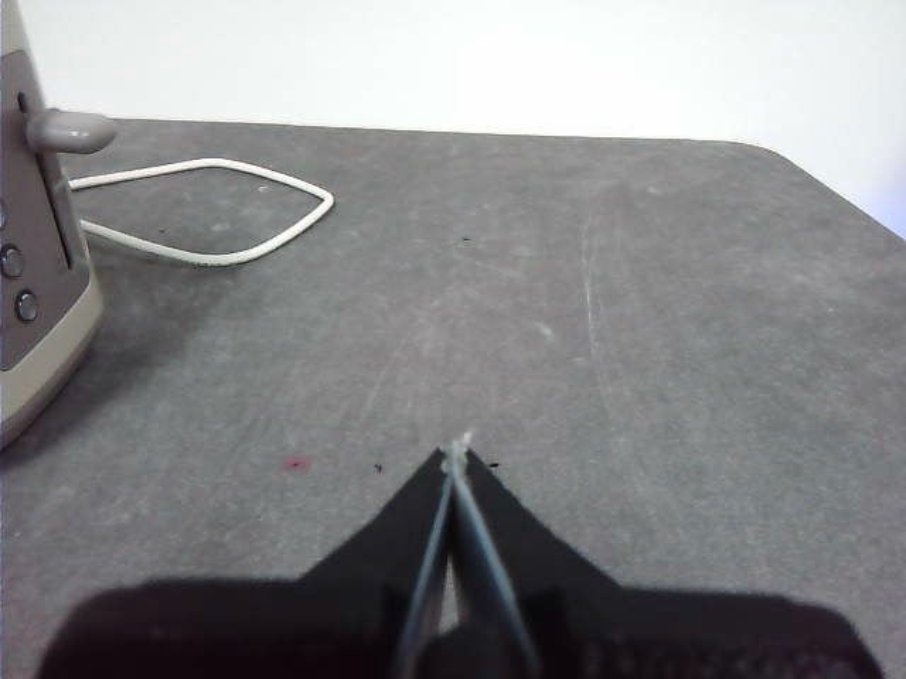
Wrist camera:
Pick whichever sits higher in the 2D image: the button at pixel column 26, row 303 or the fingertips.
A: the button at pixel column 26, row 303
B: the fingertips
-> A
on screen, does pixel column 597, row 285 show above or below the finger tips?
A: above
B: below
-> A
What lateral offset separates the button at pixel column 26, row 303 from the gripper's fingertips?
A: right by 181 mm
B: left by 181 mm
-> B
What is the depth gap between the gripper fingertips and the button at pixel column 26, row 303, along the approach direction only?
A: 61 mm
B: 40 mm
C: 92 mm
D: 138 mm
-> D
